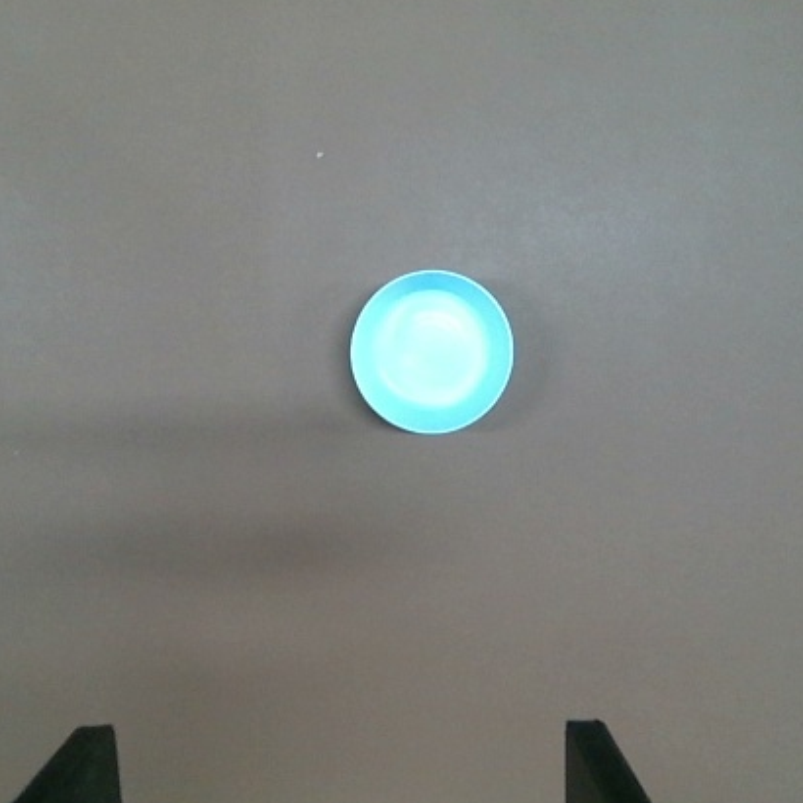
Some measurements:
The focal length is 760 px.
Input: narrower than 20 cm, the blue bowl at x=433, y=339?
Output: Yes
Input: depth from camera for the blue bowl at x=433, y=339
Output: 59.1 cm
